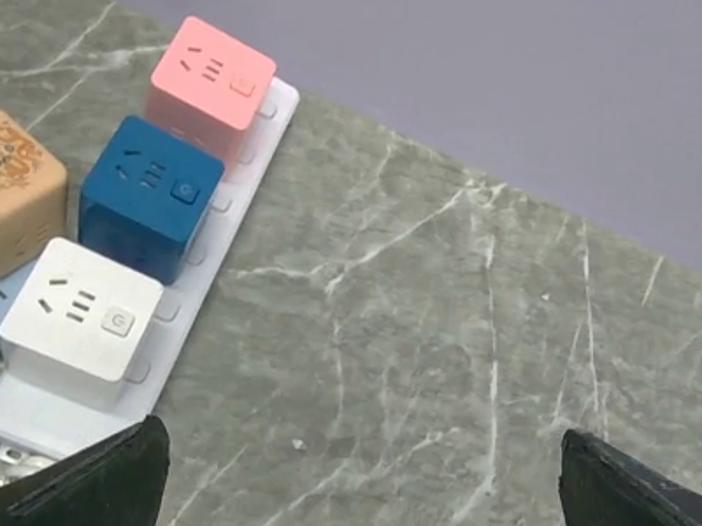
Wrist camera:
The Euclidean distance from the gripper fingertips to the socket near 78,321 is 232 mm.
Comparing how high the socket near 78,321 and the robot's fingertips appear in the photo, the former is higher.
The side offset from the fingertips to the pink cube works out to 102 mm left.
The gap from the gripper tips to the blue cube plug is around 268 mm.
